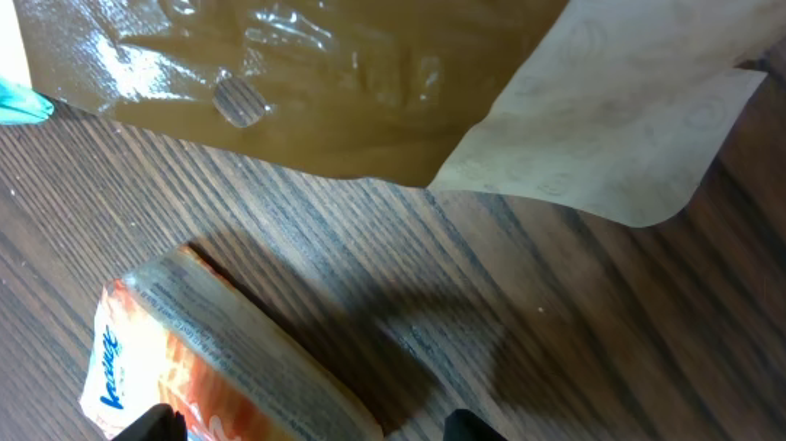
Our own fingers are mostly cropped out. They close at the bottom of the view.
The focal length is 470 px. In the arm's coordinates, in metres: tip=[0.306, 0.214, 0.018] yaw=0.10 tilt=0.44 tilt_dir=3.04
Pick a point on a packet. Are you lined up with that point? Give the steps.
Packet: pixel (193, 353)
Going straight down, the gripper lands at: (366, 370)
Gap right in the picture: about -0.032 m
Gap up in the picture: about 0.010 m
Picture right, in the arm's axes = (cos(yaw), sin(yaw)) = (cos(0.10), sin(0.10)) = (0.995, 0.100)
Picture up, in the arm's axes = (-sin(yaw), cos(yaw)) = (-0.100, 0.995)
Move = gap right * picture right + gap up * picture up = -0.032 * (0.995, 0.100) + 0.010 * (-0.100, 0.995) = (-0.033, 0.007) m
Goal = tip + move = (0.306, 0.214) + (-0.033, 0.007) = (0.273, 0.221) m
Length of the move = sqrt((-0.033)^2 + 0.007^2) = 0.034 m
Lined up (within 0.02 m)? 0.034 >= 0.02, so no
